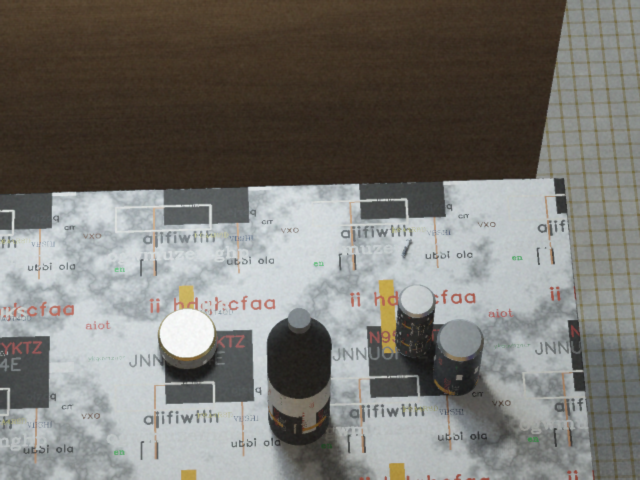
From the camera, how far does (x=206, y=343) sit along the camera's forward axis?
346.1 cm

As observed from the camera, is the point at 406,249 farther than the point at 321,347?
Yes

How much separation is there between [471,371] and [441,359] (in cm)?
4.9

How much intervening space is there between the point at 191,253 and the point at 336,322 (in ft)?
0.80

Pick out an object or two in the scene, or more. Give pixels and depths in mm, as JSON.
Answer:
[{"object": "bottle", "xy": [299, 378], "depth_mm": 3232}]

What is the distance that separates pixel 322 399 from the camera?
3323mm

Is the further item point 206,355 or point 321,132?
point 321,132

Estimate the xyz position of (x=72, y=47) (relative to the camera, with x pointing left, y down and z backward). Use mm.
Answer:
(378, -294, -3689)

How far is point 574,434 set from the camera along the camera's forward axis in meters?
3.44

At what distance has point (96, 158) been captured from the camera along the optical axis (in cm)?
397.9

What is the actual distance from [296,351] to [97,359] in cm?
40.9

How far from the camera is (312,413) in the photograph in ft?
10.95

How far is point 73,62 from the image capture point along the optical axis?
372.6 cm

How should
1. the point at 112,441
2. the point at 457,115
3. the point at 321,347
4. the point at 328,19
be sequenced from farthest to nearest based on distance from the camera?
the point at 457,115 > the point at 328,19 > the point at 112,441 > the point at 321,347

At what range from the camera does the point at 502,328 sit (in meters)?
3.52

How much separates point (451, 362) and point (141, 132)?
80.0 cm

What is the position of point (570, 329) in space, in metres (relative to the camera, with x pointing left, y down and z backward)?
(-0.365, 0.130, -3.517)

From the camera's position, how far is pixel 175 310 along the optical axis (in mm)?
3491
